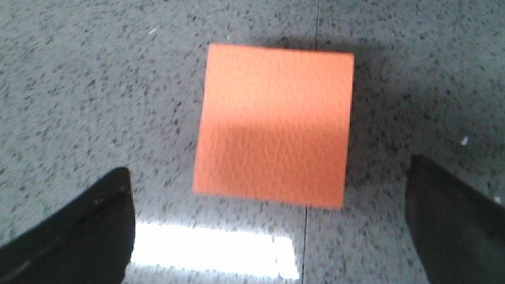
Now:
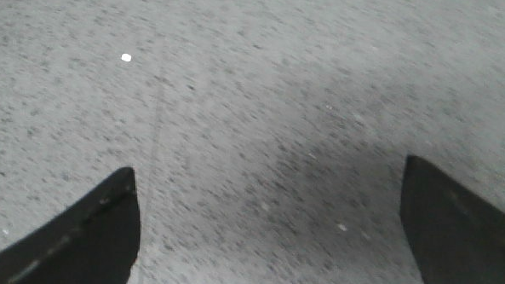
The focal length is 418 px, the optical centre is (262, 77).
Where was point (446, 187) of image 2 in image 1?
on the gripper
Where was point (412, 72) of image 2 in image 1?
out of view
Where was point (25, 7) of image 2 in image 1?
[149, 49]
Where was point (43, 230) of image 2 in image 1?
on the gripper
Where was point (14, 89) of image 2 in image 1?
[144, 151]
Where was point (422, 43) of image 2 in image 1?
out of view
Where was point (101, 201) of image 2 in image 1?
on the gripper
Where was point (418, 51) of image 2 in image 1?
out of view
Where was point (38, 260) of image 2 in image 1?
on the gripper
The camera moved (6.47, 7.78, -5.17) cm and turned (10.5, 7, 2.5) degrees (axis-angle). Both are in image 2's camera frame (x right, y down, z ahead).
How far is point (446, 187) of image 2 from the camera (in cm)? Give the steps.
Match in image 1: it moves with the camera, so can't triangulate
Estimated depth ≈ 9.4 cm
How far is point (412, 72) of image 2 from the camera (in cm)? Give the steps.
Match in image 1: out of view, so can't triangulate
Estimated depth ≈ 27.0 cm
